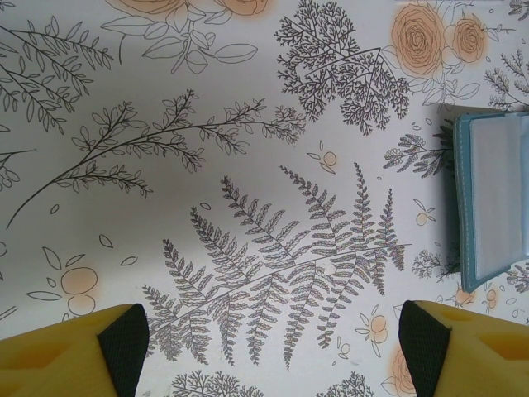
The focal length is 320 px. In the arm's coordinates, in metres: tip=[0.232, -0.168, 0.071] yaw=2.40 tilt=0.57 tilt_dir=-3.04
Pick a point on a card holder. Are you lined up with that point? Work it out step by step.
Card holder: at (491, 142)
Spot straight below the gripper: (222, 269)
Error right in the image ≈ 0.166 m
Error up in the image ≈ 0.063 m
Image right, in the arm's axes = (cos(yaw), sin(yaw)) = (cos(2.40), sin(2.40)) = (-0.737, 0.675)
Image up, in the arm's axes = (-sin(yaw), cos(yaw)) = (-0.675, -0.737)
Move = error right × image right + error up × image up = 0.166 × (-0.737, 0.675) + 0.063 × (-0.675, -0.737) = (-0.165, 0.066) m
Goal = tip + move = (0.232, -0.168) + (-0.165, 0.066) = (0.067, -0.102) m
Length of the move = √((-0.165)² + 0.066²) = 0.178 m
Lined up (within 0.02 m)? 0.178 ≥ 0.02, so no
